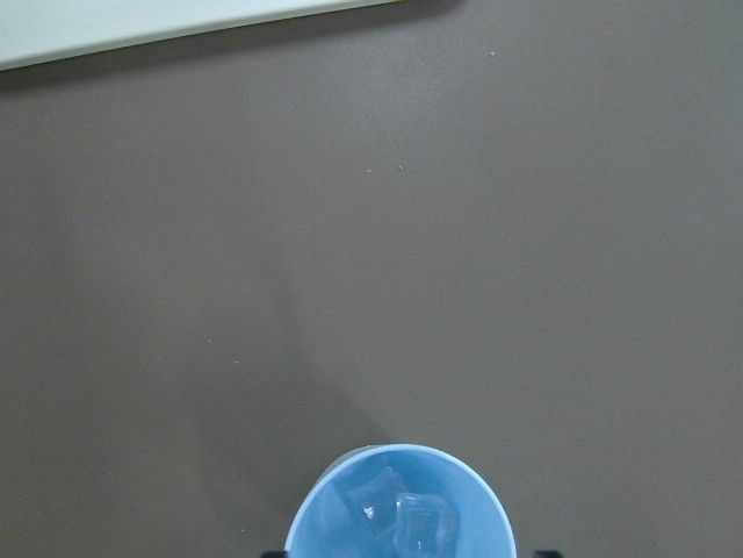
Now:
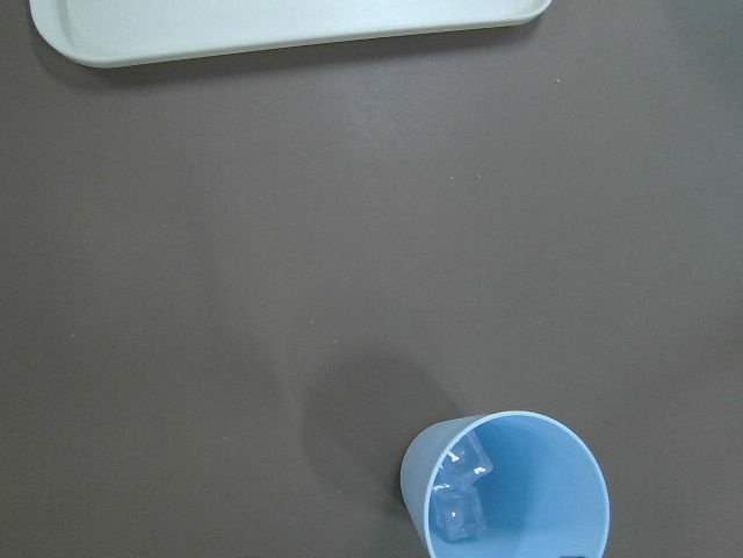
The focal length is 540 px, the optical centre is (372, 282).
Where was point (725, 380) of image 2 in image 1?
[703, 389]
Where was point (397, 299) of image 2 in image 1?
[309, 310]
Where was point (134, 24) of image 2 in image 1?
[13, 24]
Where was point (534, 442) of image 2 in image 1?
[442, 476]
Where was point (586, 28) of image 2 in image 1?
out of view
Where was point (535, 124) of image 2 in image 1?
[470, 105]
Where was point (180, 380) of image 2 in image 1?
[61, 410]
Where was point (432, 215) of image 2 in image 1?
[349, 214]
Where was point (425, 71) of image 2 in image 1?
[340, 53]
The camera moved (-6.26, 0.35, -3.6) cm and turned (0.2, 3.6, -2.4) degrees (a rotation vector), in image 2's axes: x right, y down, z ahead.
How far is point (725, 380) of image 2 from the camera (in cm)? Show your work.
Same point in image 1: (703, 389)
Lens distortion: small
With the camera's turn undone = (703, 389) rotated by (-0.2, -3.6, 2.4) degrees = (654, 400)
Disparity in x = 654 − 725 = -71 px
Pixels from centre = 654 − 372 = 282 px
Depth = (focal length × move right − pixels from centre × move ahead) ÷ disparity = (540 × (-6.26) − 282 × (-3.6)) ÷ (-71) = (-3380.4 − (-1015.2)) ÷ (-71) = -2365.2 ÷ (-71) = 33.3 cm
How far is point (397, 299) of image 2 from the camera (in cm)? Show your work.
Same point in image 1: (309, 310)
Lens distortion: small
With the camera's turn undone = (309, 310) rotated by (-0.2, -3.6, 2.4) degrees = (273, 309)
Disparity in x = 273 − 397 = -124 px
Pixels from centre = 273 − 372 = -99 px
Depth = (focal length × move right − pixels from centre × move ahead) ÷ disparity = (540 × (-6.26) − (-99) × (-3.6)) ÷ (-124) = (-3380.4 − 356.4) ÷ (-124) = -3736.8 ÷ (-124) = 30.1 cm
